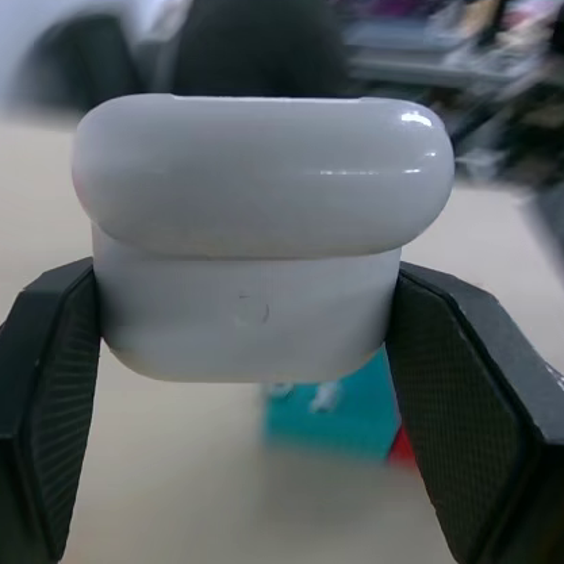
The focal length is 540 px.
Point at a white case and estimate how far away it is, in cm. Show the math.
Location: (261, 241)
Edges: (92, 237), (410, 242)
Apparent size = sqrt((410 - 92)^2 + (242 - 237)^2) = 318 px
True size ≈ 5.0 cm
Depth = focal length * true size / apparent size = 540 * 5.0 / 318 = 8.5 cm
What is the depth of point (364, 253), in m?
0.08
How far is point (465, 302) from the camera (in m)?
0.08
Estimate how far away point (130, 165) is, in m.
0.07
